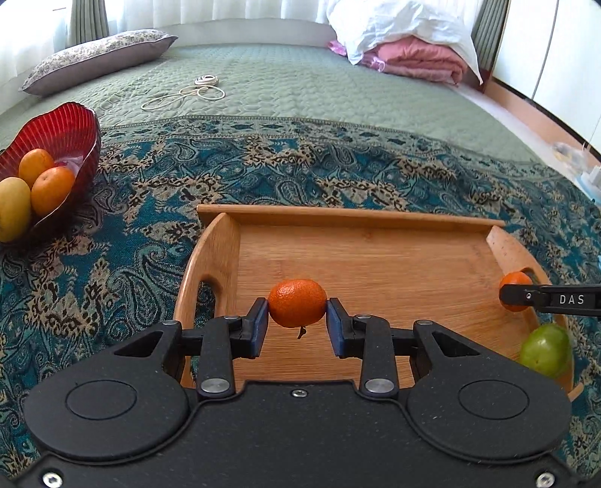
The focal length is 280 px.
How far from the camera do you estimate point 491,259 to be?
0.275m

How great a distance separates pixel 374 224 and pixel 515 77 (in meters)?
1.479

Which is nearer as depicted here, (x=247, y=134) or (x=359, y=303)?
(x=359, y=303)

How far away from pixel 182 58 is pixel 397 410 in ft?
3.993

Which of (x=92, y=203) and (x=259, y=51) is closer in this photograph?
(x=92, y=203)

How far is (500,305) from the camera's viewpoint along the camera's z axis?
0.755 feet

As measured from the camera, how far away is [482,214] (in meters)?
0.345

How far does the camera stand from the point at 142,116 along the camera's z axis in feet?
1.477

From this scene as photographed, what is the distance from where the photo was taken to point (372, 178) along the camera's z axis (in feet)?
1.199

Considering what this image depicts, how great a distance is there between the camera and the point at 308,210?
0.265 meters

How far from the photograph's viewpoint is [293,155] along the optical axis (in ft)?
1.194

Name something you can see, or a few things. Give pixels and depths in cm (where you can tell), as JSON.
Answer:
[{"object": "small mandarin", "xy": [297, 305], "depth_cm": 14.2}, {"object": "red glass bowl", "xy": [76, 124]}, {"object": "pillow", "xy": [98, 56], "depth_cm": 67.9}, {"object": "coiled cord", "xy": [196, 92]}, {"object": "teal patterned cloth", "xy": [337, 169], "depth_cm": 36.7}, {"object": "wooden tray", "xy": [376, 258], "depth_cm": 25.6}]

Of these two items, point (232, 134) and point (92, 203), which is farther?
point (232, 134)

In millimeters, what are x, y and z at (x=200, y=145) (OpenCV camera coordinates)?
(-144, -131, 375)

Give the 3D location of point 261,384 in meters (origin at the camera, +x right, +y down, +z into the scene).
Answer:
(-0.009, 0.036, 0.062)

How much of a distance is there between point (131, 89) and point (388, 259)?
76.9 cm

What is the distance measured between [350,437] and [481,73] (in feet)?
5.981

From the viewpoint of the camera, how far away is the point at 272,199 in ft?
1.009
